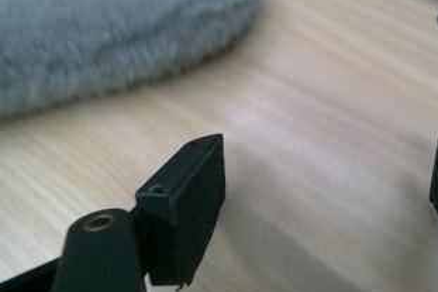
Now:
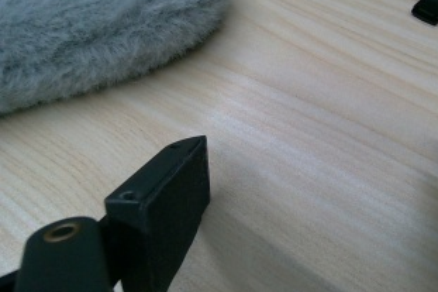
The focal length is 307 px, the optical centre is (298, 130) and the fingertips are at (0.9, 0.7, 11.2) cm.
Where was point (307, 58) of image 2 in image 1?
[334, 61]
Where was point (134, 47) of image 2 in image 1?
[172, 47]
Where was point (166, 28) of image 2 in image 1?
[203, 30]
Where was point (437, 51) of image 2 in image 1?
out of view
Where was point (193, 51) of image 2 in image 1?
[225, 51]
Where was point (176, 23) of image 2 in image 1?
[213, 25]
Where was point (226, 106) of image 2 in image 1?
[253, 106]
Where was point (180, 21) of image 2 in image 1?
[217, 23]
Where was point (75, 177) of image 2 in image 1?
[110, 171]
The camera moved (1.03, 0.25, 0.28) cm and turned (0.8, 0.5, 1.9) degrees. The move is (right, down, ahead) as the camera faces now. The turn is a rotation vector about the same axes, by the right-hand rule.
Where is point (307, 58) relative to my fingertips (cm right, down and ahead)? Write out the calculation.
In image 1: (334, 61)
Lens distortion: small
With the camera's turn undone = (334, 61) rotated by (-0.8, -0.5, -1.9) degrees = (329, 64)
Shift in x = 329 - 307 = 22 px
Pixels from centre = 329 - 298 = 31 px
Depth = (focal length * move right - pixels from centre * move ahead) / shift = (307 * 1.03 - 31 * 0.28) / 22 = (316.21 - 8.68) / 22 = 307.53 / 22 = 14.0 cm
Right of the camera = (x - centre x) * depth / focal length = (307 - 298) * 14.0 / 307 = 0.4 cm
Down from the camera = (y - centre y) * depth / focal length = (58 - 130) * 14.0 / 307 = -3.3 cm
Offset = (right, down, depth) - fingertips = (0.4, -3.3, 14.0) - (0.9, 0.7, 11.2) = (-0.5, -4.0, 2.8) cm
Between the fingers? no
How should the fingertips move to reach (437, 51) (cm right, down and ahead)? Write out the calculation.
In image 1: out of view, so can't triangulate
Depth ≈ 13.7 cm
Right of the camera = (x - centre x) * depth / focal length = (437 - 298) * 13.7 / 307 = 6.2 cm
Down from the camera = (y - centre y) * depth / focal length = (51 - 130) * 13.7 / 307 = -3.5 cm
Offset = (right, down, depth) - fingertips = (6.2, -3.5, 13.7) - (0.9, 0.7, 11.2) = (5.3, -4.2, 2.5) cm
Between the fingers? no
